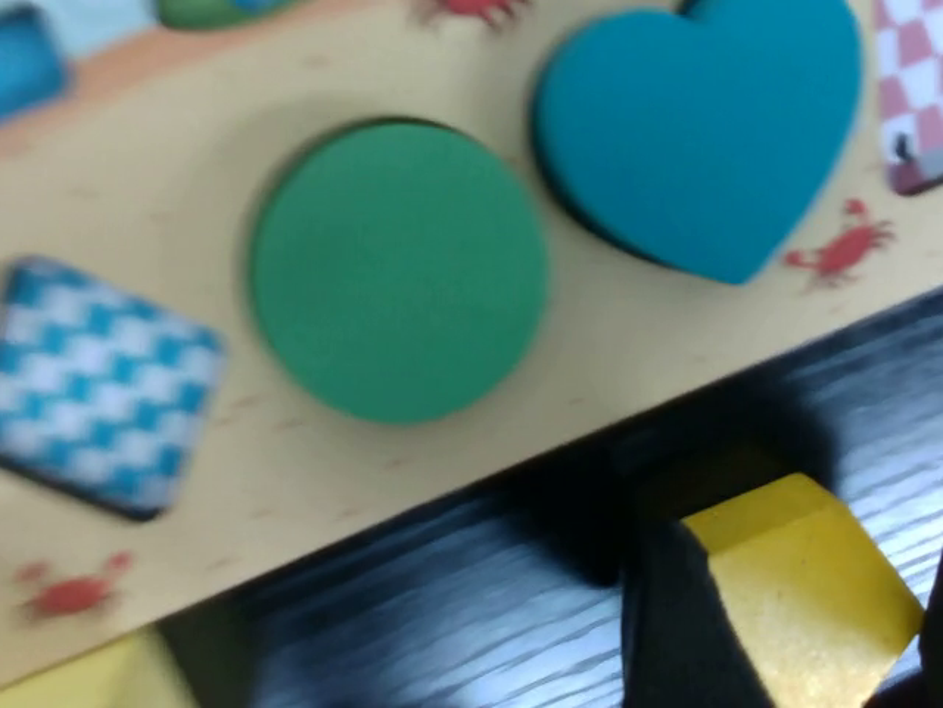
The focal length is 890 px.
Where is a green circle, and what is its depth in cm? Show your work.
Pixel: (398, 272)
Endpoints: (399, 123), (399, 422)
Apparent size = 422 - 123 = 299 px
True size ≈ 3.3 cm
Depth = focal length · true size / apparent size = 890 · 3.3 / 299 = 9.8 cm
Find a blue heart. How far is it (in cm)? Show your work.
Pixel: (693, 133)
Endpoints: (534, 141), (843, 141)
Apparent size = 843 - 534 = 309 px
True size ≈ 3.5 cm
Depth = focal length · true size / apparent size = 890 · 3.5 / 309 = 10.1 cm
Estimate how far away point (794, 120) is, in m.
0.10
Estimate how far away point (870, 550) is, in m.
0.12
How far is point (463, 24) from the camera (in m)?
0.10
